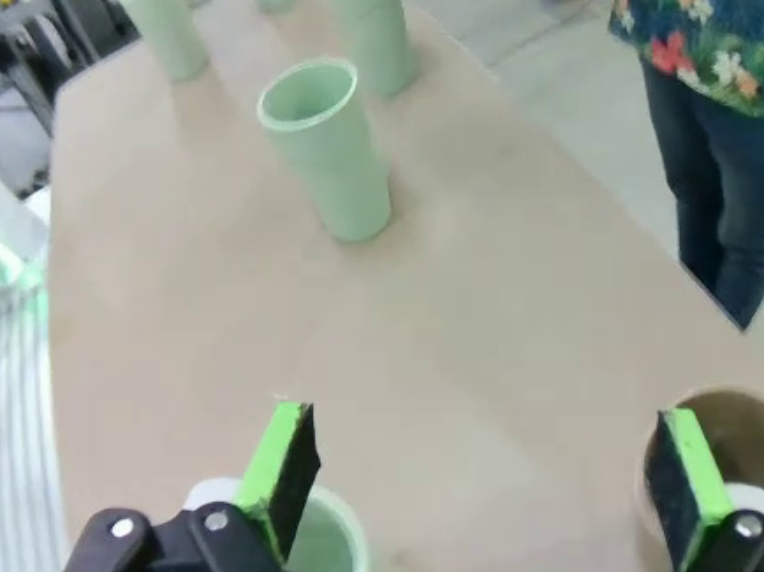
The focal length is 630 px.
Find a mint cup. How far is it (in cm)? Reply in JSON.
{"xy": [338, 134], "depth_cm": 50.7}
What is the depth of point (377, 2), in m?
0.663
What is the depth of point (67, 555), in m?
0.580
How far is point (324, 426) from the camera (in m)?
0.495
